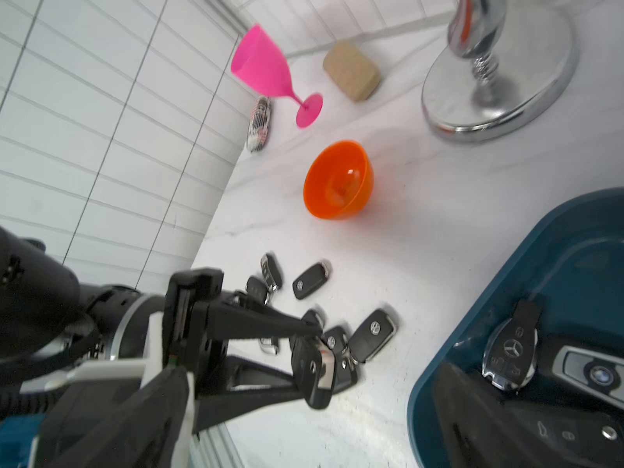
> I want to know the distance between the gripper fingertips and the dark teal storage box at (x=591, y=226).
Approx. 26.1 centimetres.
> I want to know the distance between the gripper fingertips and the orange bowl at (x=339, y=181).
Approx. 34.6 centimetres.
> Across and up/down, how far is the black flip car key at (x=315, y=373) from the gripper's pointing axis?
Right: 0.4 centimetres; down: 5.7 centimetres.
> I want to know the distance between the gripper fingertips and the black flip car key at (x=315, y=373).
Approx. 7.4 centimetres.
